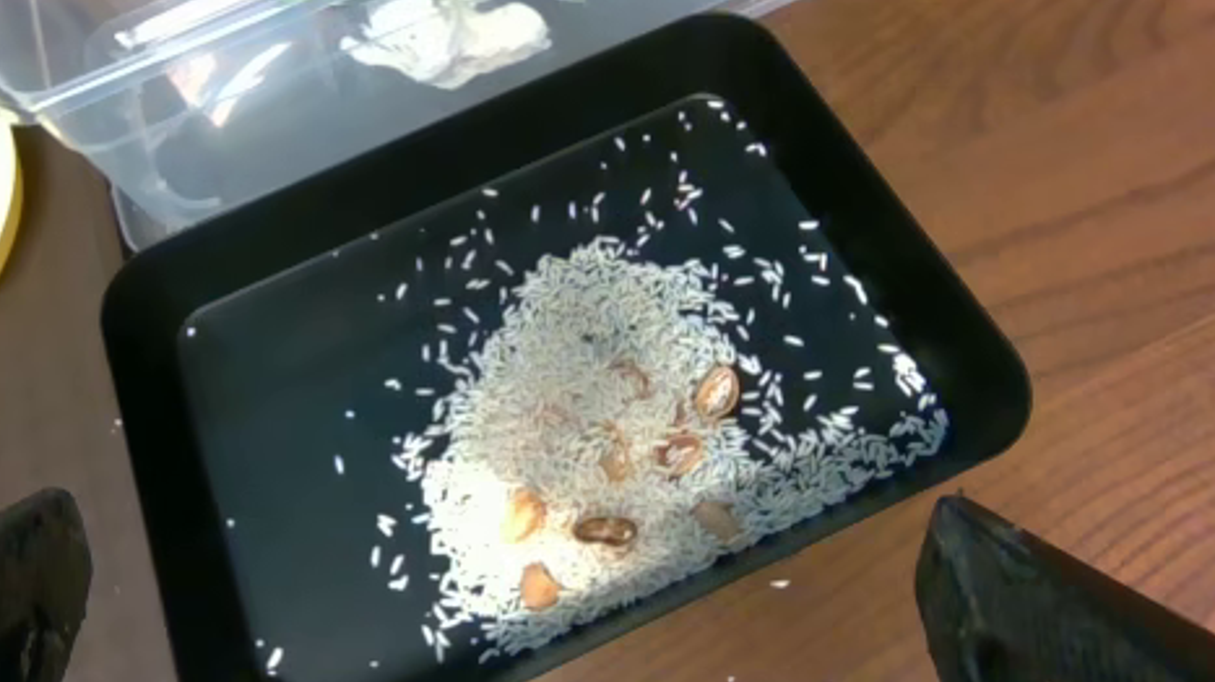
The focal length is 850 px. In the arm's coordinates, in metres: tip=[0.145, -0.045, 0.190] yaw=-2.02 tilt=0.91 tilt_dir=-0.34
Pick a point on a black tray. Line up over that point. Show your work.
Black tray: pixel (258, 324)
Where the gripper would land: (575, 646)
Gap right in the image ~ -0.119 m
Gap up in the image ~ 0.116 m
Image right, in the arm's axes = (cos(yaw), sin(yaw)) = (cos(-2.02), sin(-2.02)) = (-0.434, -0.901)
Image up, in the arm's axes = (-sin(yaw), cos(yaw)) = (0.901, -0.434)
Move = gap right * image right + gap up * image up = -0.119 * (-0.434, -0.901) + 0.116 * (0.901, -0.434) = (0.156, 0.057) m
New position = tip + move = (0.145, -0.045) + (0.156, 0.057) = (0.301, 0.012) m
Length of the move = sqrt(0.156**2 + 0.057**2) = 0.166 m
Already lined up (within 0.02 m)? 0.166 >= 0.02, so no
